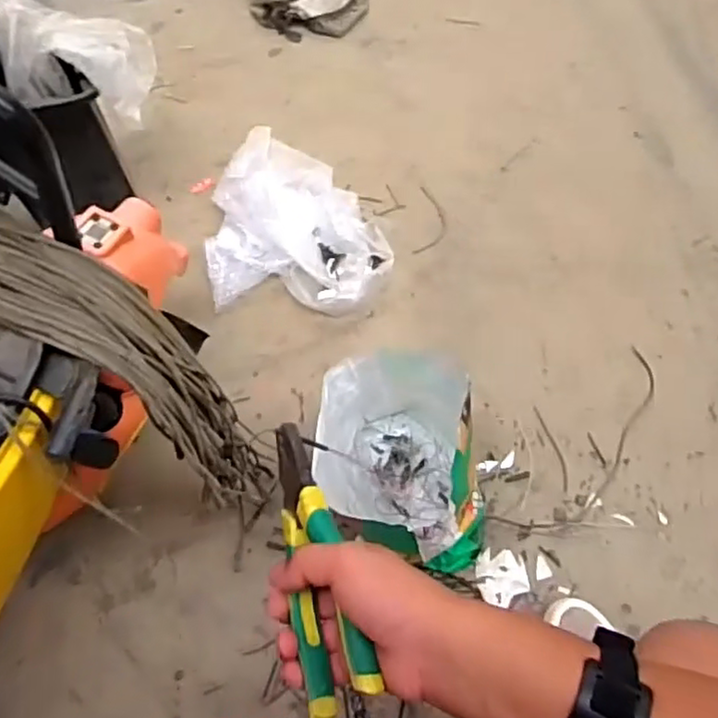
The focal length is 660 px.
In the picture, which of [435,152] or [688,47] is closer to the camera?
[435,152]

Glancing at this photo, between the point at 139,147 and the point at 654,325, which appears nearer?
the point at 654,325

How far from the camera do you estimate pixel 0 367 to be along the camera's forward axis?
0.501 metres

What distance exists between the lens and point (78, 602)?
36.33 inches

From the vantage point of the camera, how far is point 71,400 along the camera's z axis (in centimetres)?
51.6

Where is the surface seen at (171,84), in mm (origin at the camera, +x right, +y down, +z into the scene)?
(-431, -631, 1522)

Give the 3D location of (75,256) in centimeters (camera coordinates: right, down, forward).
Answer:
(-22.9, -8.3, 54.0)

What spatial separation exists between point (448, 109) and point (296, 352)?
0.677m

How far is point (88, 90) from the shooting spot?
43.18 inches

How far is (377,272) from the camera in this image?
1204mm

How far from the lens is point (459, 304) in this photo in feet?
3.782

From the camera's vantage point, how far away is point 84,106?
3.602ft

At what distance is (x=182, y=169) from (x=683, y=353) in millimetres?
1052

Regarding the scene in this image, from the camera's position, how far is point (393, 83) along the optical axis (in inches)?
58.50

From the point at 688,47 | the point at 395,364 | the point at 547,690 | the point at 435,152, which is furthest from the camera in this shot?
the point at 688,47

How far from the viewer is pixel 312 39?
160.2 cm

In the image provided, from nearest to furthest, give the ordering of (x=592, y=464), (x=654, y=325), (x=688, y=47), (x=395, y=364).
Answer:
(x=395, y=364) < (x=592, y=464) < (x=654, y=325) < (x=688, y=47)

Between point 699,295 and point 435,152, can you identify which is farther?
point 435,152

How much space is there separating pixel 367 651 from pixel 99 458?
326 millimetres

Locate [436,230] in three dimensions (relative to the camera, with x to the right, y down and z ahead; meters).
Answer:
(0.149, -0.246, 1.258)

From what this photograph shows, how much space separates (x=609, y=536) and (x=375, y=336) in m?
0.488

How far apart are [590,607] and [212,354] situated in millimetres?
698

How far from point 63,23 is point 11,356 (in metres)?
0.850
